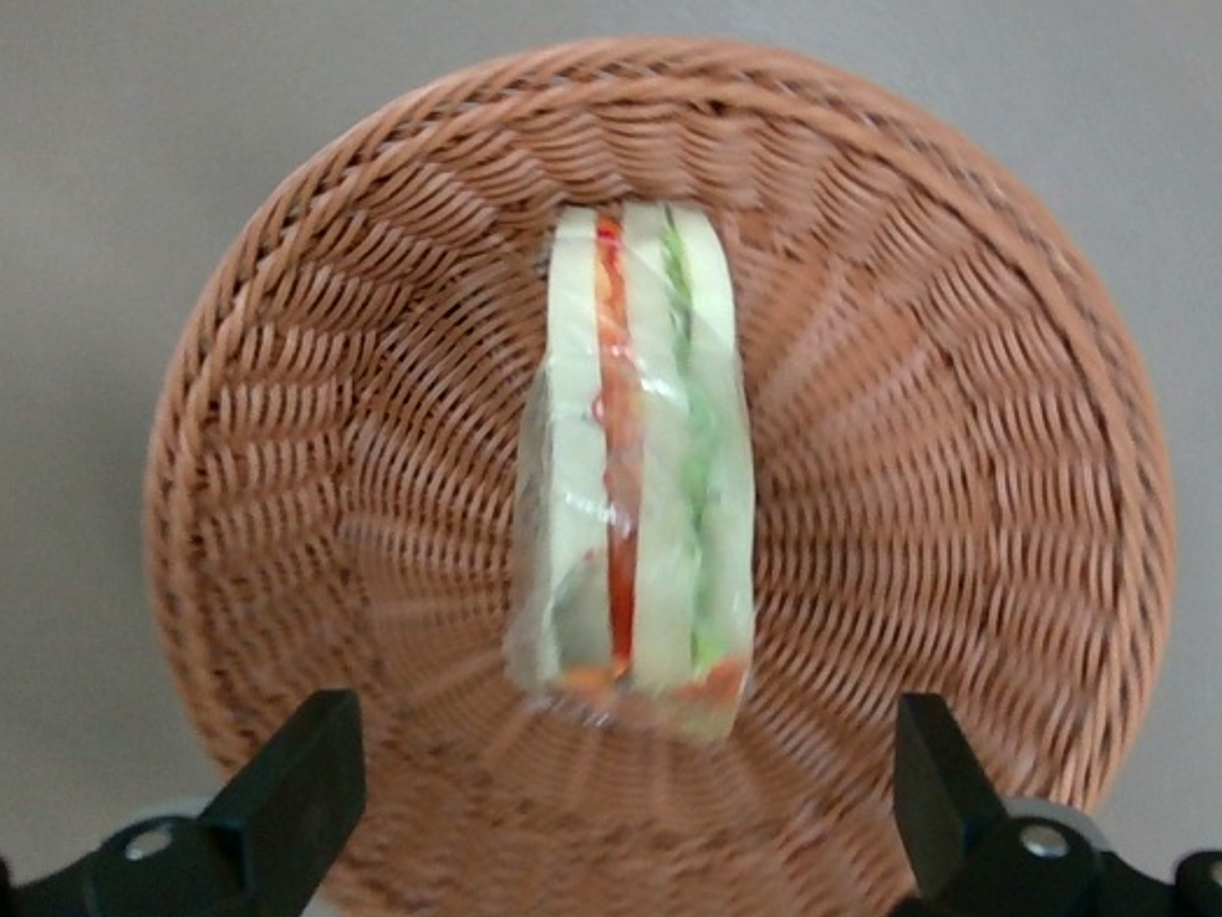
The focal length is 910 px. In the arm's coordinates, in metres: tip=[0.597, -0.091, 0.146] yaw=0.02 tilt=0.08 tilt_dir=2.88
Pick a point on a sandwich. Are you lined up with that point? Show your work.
Sandwich: at (633, 474)
Going straight down, the gripper lands at: (658, 635)
Offset right in the picture: about -0.006 m
Offset up in the picture: about 0.033 m
Picture right, in the arm's axes = (cos(yaw), sin(yaw)) = (cos(0.02), sin(0.02)) = (1.000, 0.020)
Picture up, in the arm's axes = (-sin(yaw), cos(yaw)) = (-0.020, 1.000)
Move = offset right * picture right + offset up * picture up = -0.006 * (1.000, 0.020) + 0.033 * (-0.020, 1.000) = (-0.007, 0.033) m
Goal = tip + move = (0.597, -0.091) + (-0.007, 0.033) = (0.590, -0.058) m
Length of the move = sqrt((-0.007)^2 + 0.033^2) = 0.034 m
Lined up (within 0.02 m)? 0.034 >= 0.02, so no
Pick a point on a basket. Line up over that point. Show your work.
Basket: at (954, 428)
Going straight down, the gripper lands at: (658, 635)
Offset right in the picture: about 0.083 m
Offset up in the picture: about 0.029 m
Picture right, in the arm's axes = (cos(yaw), sin(yaw)) = (cos(0.02), sin(0.02)) = (1.000, 0.020)
Picture up, in the arm's axes = (-sin(yaw), cos(yaw)) = (-0.020, 1.000)
Move = offset right * picture right + offset up * picture up = 0.083 * (1.000, 0.020) + 0.029 * (-0.020, 1.000) = (0.082, 0.031) m
Goal = tip + move = (0.597, -0.091) + (0.082, 0.031) = (0.679, -0.060) m
Length of the move = sqrt(0.082^2 + 0.031^2) = 0.088 m
Lined up before the move (within 0.02 m)? 0.088 >= 0.02, so no
